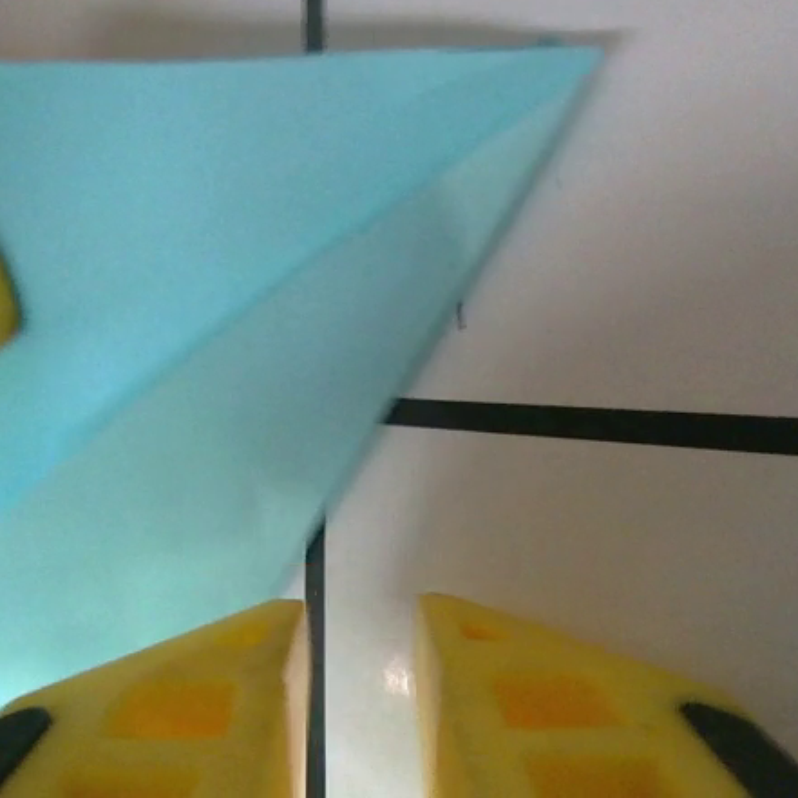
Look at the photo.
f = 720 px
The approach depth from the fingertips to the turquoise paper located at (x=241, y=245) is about 4.0 cm.
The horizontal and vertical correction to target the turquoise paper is 1.8 cm to the left and 4.0 cm up.
